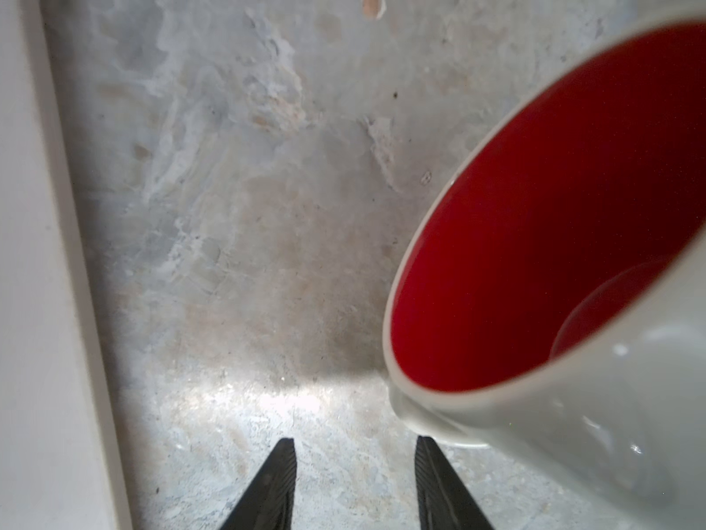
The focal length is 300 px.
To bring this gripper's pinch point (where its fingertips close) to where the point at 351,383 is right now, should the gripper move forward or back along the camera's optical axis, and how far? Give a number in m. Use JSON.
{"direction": "forward", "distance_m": 0.031}

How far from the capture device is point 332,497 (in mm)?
131

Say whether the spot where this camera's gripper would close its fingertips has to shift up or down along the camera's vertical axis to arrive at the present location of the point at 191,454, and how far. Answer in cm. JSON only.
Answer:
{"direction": "down", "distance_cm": 1.8}

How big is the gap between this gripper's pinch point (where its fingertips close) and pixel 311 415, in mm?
37

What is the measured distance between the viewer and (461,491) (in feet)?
0.219

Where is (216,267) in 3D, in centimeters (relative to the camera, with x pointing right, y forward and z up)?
(-5.0, 11.1, -0.1)

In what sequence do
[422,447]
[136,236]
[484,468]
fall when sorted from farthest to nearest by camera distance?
[484,468] > [136,236] > [422,447]

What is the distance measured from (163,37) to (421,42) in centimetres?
8.4

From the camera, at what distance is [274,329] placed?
0.116 metres

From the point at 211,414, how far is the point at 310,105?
4.60 inches

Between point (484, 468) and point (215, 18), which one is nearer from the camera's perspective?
point (215, 18)

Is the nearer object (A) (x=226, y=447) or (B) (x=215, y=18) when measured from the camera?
(B) (x=215, y=18)

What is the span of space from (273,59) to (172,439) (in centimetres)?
13.9

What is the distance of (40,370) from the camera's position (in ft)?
0.354

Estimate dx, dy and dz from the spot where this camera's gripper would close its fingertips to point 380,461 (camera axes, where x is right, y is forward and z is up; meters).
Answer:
(0.011, 0.038, -0.027)

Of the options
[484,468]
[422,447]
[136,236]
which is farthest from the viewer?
[484,468]

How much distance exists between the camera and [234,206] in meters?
0.108

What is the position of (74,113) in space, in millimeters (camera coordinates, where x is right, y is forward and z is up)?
(-89, 99, 45)

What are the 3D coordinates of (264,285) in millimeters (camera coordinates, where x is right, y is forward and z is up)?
(-34, 113, -8)

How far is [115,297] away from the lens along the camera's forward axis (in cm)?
10.8

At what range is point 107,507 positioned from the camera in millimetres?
119

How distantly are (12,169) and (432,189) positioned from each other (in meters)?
0.141

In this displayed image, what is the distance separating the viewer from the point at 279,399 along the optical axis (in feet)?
0.396

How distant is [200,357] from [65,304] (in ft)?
0.160

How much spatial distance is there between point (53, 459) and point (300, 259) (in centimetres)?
12.1

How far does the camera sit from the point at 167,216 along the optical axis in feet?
0.349
